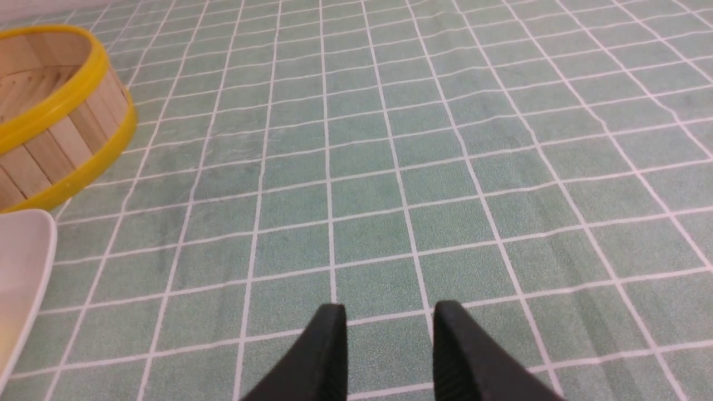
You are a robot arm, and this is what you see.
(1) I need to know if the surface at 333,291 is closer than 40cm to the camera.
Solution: Yep.
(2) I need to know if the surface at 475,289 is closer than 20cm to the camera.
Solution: Nope.
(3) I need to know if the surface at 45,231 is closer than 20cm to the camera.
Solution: Nope.
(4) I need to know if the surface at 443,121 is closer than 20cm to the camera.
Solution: Nope.
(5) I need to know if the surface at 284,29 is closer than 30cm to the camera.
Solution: Nope.
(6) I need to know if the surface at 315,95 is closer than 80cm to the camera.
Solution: Yep.
